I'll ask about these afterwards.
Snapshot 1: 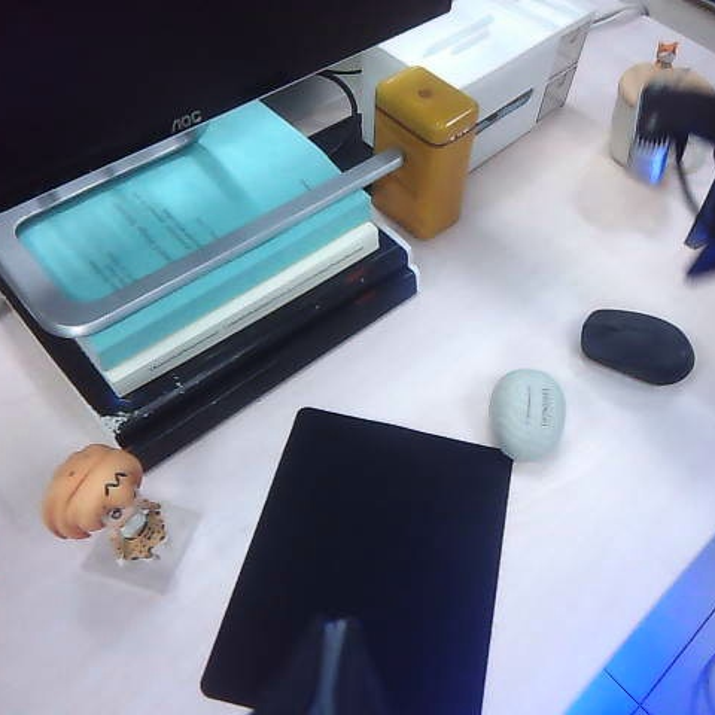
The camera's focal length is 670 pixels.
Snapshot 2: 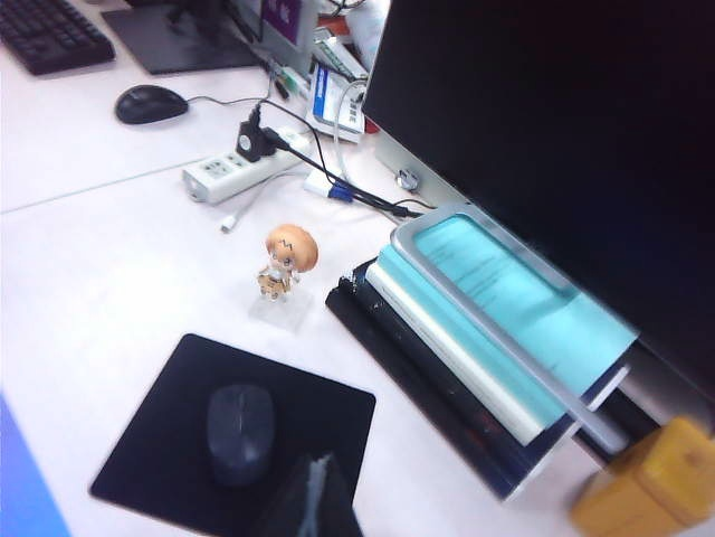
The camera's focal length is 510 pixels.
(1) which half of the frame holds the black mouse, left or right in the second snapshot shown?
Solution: left
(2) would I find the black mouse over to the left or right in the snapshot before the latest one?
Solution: right
